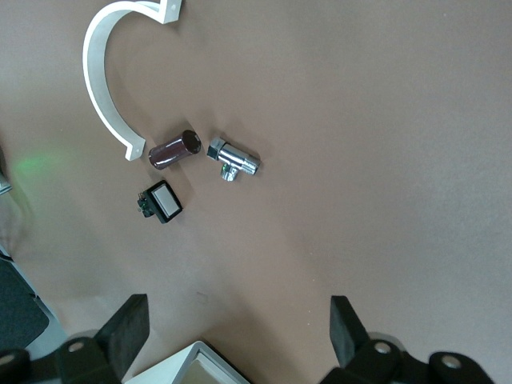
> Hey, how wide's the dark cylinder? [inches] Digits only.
1.0
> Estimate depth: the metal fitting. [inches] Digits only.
13.4
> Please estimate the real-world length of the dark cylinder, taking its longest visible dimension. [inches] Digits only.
2.6
